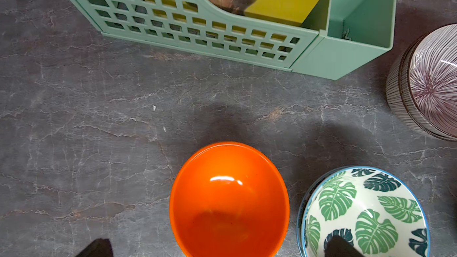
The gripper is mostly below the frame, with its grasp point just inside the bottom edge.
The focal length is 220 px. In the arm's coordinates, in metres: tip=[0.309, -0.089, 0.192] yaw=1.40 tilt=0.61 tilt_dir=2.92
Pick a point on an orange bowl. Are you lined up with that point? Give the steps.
Orange bowl: pixel (229, 208)
Where the gripper would land if it went straight down: (213, 191)
Gap right in the image ≈ 0.018 m
Gap up in the image ≈ -0.017 m
Image right, in the arm's axes = (cos(yaw), sin(yaw)) = (cos(1.40), sin(1.40)) = (0.170, 0.985)
Image up, in the arm's axes = (-sin(yaw), cos(yaw)) = (-0.985, 0.170)
Move = gap right · image right + gap up · image up = 0.018 · (0.170, 0.985) + (-0.017) · (-0.985, 0.170) = (0.020, 0.015) m
Goal = tip + move = (0.309, -0.089) + (0.020, 0.015) = (0.329, -0.074) m
Distance to move = √(0.020² + 0.015²) = 0.025 m
Lined up (within 0.02 m)? 0.025 ≥ 0.02, so no
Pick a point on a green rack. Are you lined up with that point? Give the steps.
Green rack: pixel (155, 8)
Where the gripper would land if it went straight down: (213, 191)
Gap right in the image ≈ -0.059 m
Gap up in the image ≈ 0.175 m
Image right, in the arm's axes = (cos(yaw), sin(yaw)) = (cos(1.40), sin(1.40)) = (0.170, 0.985)
Image up, in the arm's axes = (-sin(yaw), cos(yaw)) = (-0.985, 0.170)
Move = gap right · image right + gap up · image up = -0.059 · (0.170, 0.985) + 0.175 · (-0.985, 0.170) = (-0.182, -0.028) m
Goal = tip + move = (0.309, -0.089) + (-0.182, -0.028) = (0.127, -0.117) m
Distance to move = √((-0.182)² + (-0.028)²) = 0.184 m
Lined up (within 0.02 m)? 0.184 ≥ 0.02, so no
